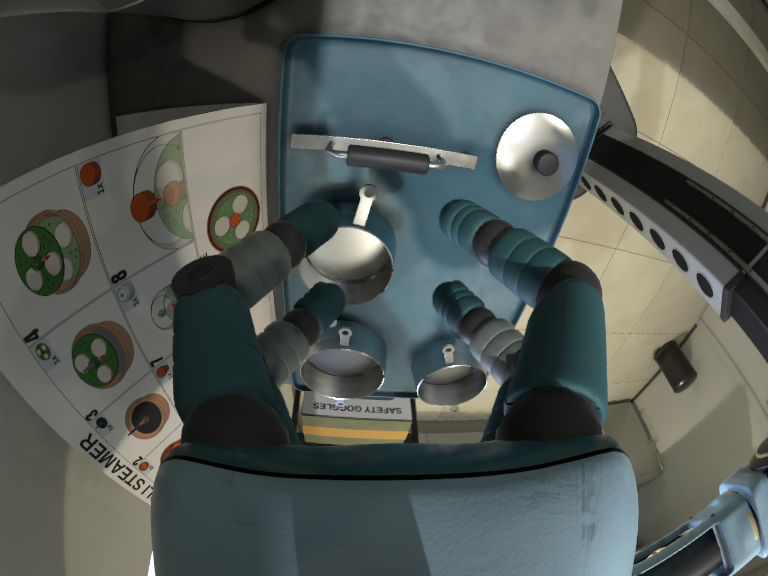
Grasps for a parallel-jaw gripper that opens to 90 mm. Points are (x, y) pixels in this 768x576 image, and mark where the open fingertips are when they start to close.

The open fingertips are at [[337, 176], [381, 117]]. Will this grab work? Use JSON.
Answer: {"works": true}

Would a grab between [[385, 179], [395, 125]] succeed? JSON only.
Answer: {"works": true}

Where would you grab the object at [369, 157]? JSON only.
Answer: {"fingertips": [[383, 173], [390, 131]]}

